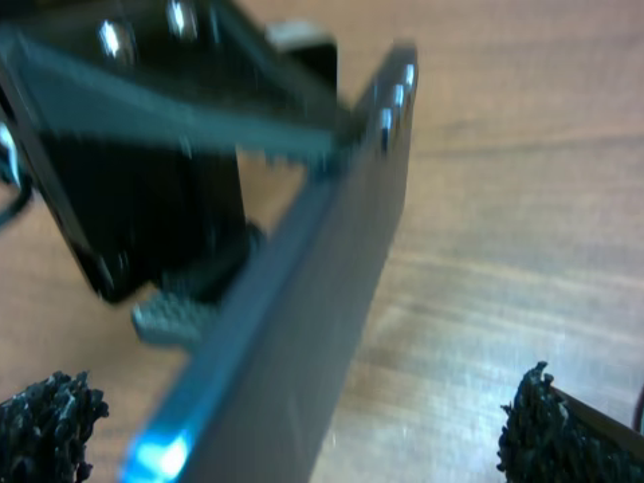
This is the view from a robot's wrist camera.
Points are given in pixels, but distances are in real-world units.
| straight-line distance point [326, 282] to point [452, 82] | 13.4 inches |
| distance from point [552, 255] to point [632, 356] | 2.8 inches |
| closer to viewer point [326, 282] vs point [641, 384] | point [326, 282] |
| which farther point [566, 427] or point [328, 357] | point [328, 357] |
